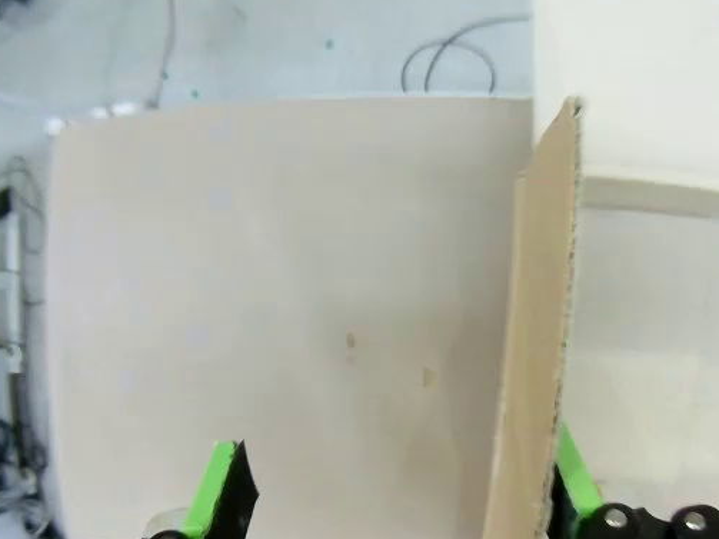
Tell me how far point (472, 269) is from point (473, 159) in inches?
2.80

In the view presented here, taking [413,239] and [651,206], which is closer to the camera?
[651,206]

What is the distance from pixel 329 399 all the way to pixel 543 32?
27.0 cm

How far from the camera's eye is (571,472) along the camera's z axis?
0.111 m

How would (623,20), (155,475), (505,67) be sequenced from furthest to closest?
1. (505,67)
2. (155,475)
3. (623,20)

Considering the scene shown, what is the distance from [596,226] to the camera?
301 mm

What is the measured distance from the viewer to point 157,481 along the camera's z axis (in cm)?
40.6

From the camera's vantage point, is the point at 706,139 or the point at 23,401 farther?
the point at 23,401

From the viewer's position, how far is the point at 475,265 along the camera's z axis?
1.073 ft

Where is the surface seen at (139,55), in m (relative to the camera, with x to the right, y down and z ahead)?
(-0.662, -0.656, 1.389)

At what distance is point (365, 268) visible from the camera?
0.348 m

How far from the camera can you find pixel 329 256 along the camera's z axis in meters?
0.355

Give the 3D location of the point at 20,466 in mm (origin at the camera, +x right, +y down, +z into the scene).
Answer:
(-1220, 704, 1495)

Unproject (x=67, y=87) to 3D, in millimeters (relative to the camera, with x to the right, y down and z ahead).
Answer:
(-969, -616, 1475)

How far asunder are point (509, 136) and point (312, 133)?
135 millimetres

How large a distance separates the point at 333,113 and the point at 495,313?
0.174 m

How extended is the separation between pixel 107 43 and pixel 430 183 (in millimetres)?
1539

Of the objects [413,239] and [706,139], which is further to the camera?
[413,239]

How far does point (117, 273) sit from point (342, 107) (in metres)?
0.234

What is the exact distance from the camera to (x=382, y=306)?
34.5 centimetres

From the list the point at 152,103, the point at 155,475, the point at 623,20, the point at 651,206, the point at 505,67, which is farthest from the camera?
the point at 152,103

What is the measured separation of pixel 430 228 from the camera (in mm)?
335

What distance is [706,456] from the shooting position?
28.0 centimetres
